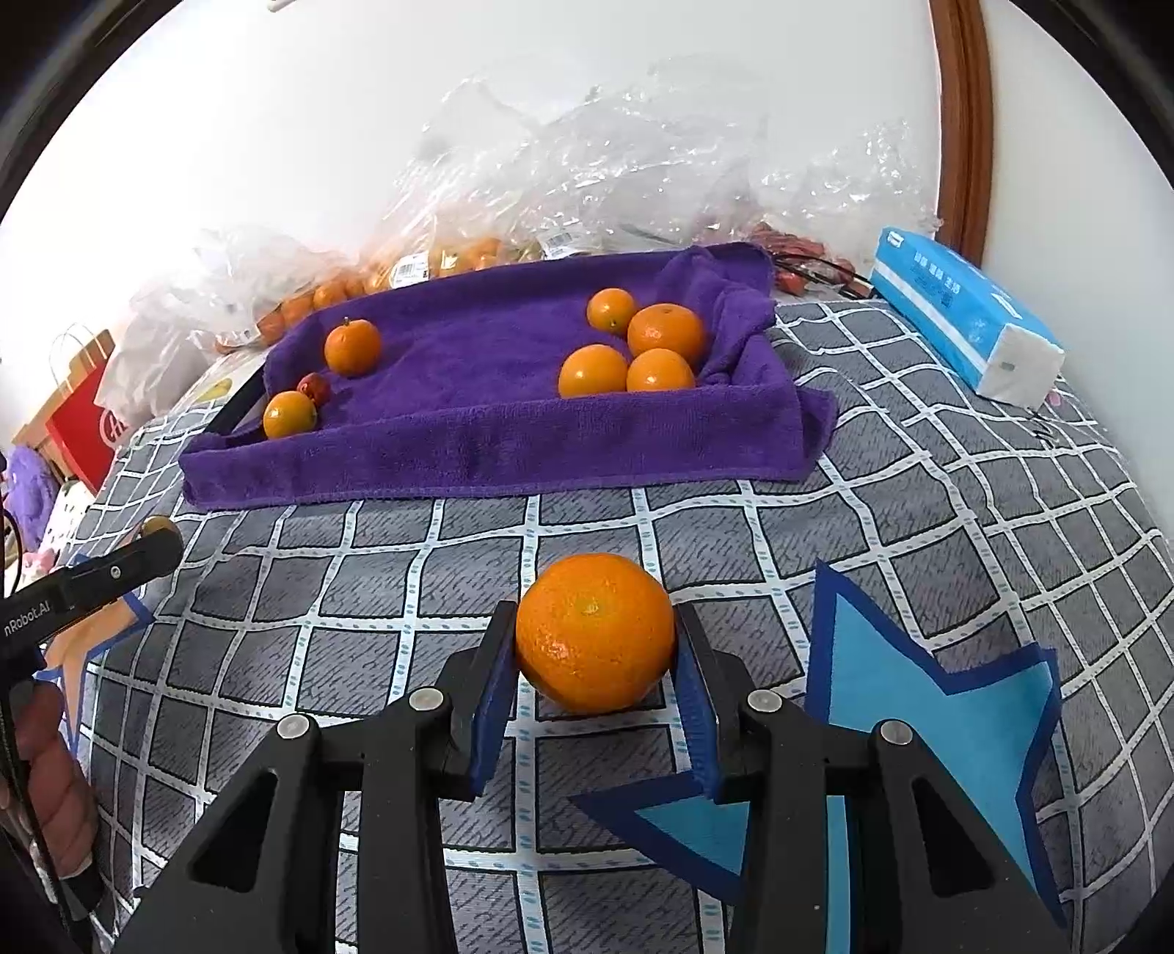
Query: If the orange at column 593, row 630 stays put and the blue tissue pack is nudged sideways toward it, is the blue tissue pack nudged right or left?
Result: left
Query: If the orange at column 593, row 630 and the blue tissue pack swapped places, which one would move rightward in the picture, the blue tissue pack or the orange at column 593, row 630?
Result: the orange
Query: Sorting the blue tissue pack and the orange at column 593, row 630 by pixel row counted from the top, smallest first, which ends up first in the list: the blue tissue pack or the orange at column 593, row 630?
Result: the blue tissue pack
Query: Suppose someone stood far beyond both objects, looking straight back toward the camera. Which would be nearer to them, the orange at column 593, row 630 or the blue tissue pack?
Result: the blue tissue pack
